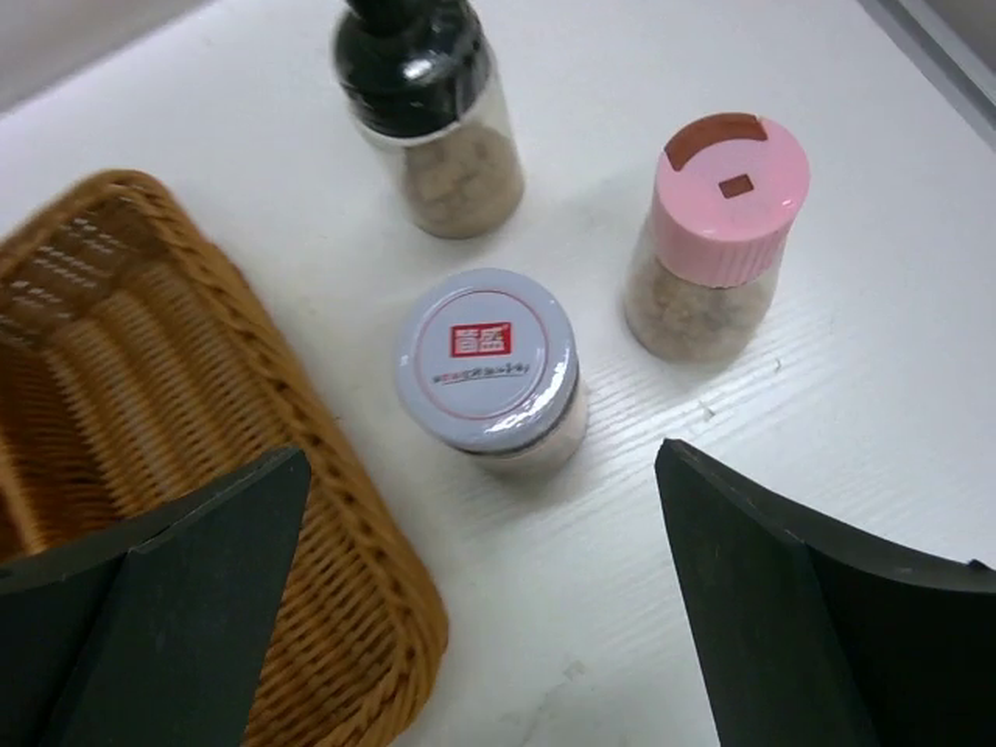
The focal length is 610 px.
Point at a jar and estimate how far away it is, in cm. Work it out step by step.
Pixel: (732, 185)
Edge pixels: (646, 219), (782, 257)
Span in the image = sqrt((782 - 646)^2 + (257 - 219)^2) = 141 px
Physical span ≈ 4.8 cm
Depth = focal length * physical span / span in the image = 610 * 4.8 / 141 = 20.8 cm
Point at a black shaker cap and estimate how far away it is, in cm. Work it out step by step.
Pixel: (413, 58)
Edge pixels: (336, 69), (490, 69)
Span in the image = 490 - 336 = 154 px
Physical span ≈ 5.9 cm
Depth = focal length * physical span / span in the image = 610 * 5.9 / 154 = 23.4 cm
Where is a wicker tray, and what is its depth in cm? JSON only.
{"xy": [150, 377], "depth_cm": 32.3}
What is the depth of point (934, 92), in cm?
30.3
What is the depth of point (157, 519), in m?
0.098
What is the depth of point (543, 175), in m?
0.326
